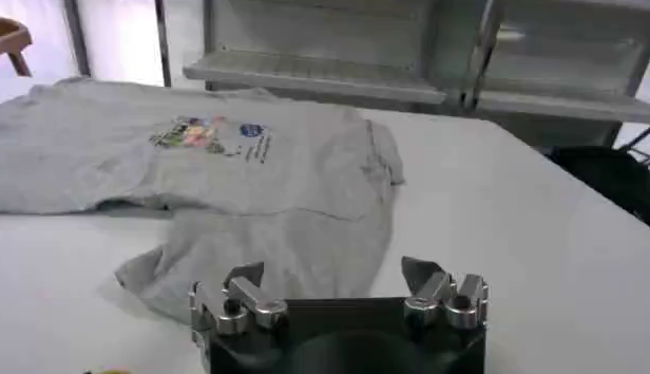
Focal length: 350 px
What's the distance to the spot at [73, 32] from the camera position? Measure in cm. I'd say 168 cm.
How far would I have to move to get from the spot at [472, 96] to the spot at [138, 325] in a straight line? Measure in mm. That's roughly 1147 mm.
